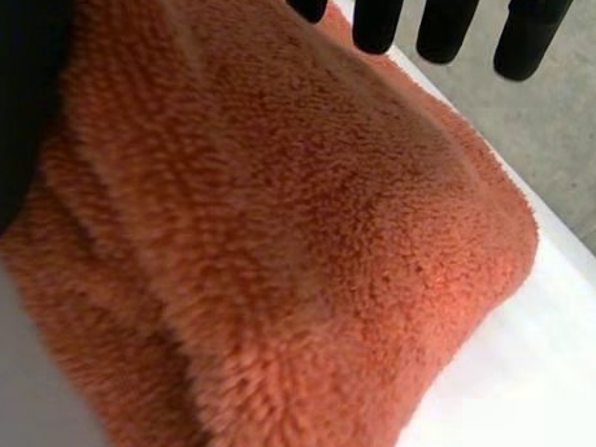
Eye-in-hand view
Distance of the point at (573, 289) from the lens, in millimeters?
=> 385 millimeters.
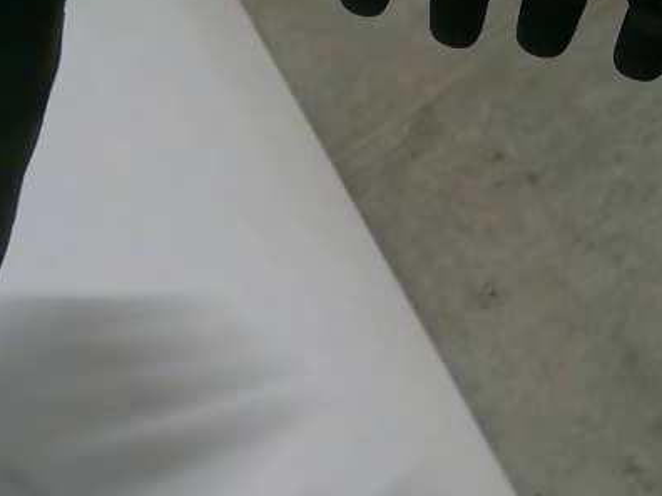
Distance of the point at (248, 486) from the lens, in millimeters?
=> 289 millimeters.
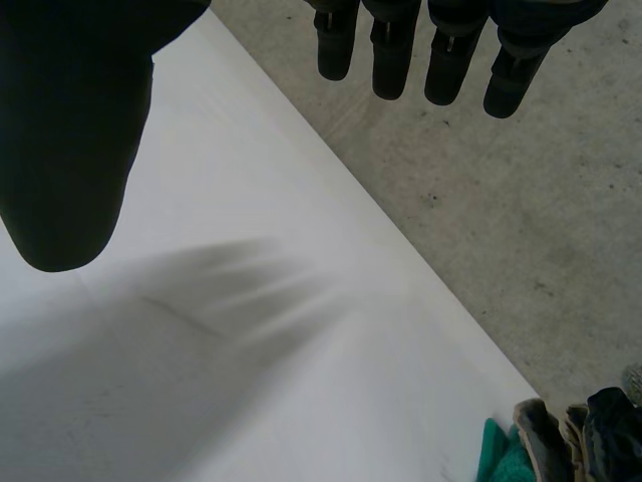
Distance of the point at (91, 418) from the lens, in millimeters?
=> 140 millimeters.
